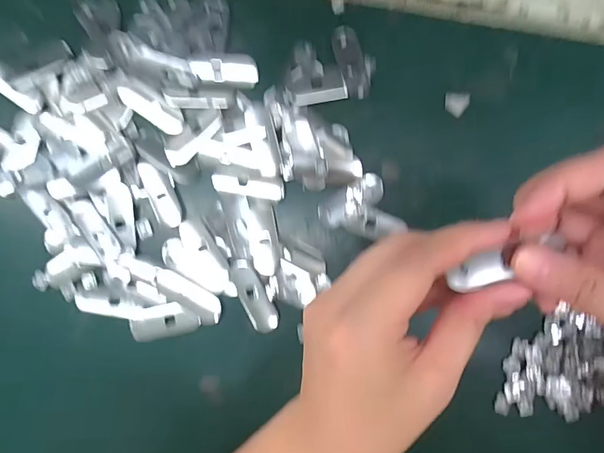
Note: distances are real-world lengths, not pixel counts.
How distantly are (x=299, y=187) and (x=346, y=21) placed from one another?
12.7cm

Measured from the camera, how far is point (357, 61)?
303mm

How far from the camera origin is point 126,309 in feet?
1.03

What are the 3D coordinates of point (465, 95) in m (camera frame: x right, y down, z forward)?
(0.118, -0.094, 0.296)

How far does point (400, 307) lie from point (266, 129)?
7.63 inches

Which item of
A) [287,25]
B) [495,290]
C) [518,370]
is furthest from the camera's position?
[287,25]

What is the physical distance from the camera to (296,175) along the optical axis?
30.5cm

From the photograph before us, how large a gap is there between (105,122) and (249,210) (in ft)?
0.40

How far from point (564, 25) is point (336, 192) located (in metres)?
0.20

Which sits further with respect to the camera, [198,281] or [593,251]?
[198,281]

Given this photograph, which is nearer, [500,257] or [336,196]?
[500,257]

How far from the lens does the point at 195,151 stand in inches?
12.25

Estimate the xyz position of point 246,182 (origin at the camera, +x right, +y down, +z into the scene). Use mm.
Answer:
(-39, -32, 307)

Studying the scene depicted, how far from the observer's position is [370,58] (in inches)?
11.90

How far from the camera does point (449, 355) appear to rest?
168mm

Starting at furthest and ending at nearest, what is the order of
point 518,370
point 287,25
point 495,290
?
1. point 287,25
2. point 518,370
3. point 495,290

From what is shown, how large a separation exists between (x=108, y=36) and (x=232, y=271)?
0.636 ft

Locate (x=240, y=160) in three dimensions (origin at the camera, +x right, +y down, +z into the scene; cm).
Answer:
(-4.4, -4.8, 30.8)

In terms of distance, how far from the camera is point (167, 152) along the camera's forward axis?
0.31 meters

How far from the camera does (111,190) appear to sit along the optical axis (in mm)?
314

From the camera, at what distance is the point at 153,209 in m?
0.31

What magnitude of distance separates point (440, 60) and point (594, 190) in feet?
0.59

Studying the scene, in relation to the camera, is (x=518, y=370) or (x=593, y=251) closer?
(x=593, y=251)
